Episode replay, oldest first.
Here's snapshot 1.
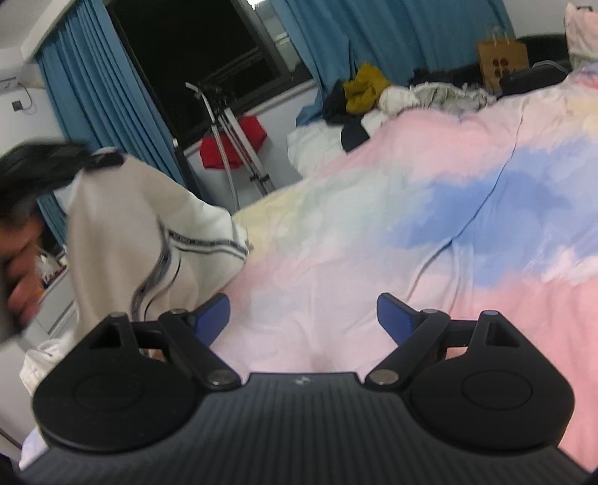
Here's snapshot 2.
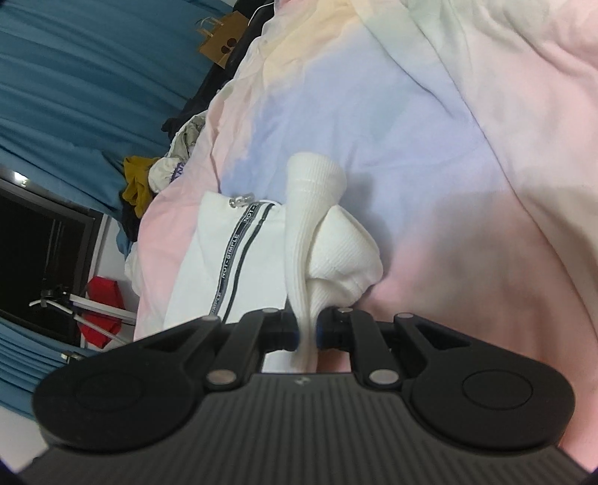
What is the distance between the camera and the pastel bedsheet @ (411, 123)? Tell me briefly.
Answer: I'd say 6.3 inches.
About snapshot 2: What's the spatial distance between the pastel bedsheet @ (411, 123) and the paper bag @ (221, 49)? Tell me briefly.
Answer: The distance is about 53.7 inches.
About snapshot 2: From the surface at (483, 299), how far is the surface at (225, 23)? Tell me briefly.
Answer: My estimate is 57.8 inches.
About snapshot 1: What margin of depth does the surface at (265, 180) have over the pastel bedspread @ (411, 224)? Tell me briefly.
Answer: 42.7 inches, approximately.
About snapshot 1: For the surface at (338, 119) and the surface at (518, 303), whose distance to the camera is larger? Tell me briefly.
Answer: The surface at (338, 119) is further.
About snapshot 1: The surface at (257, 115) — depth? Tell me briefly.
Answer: The camera is 59.7 inches from the surface at (257, 115).
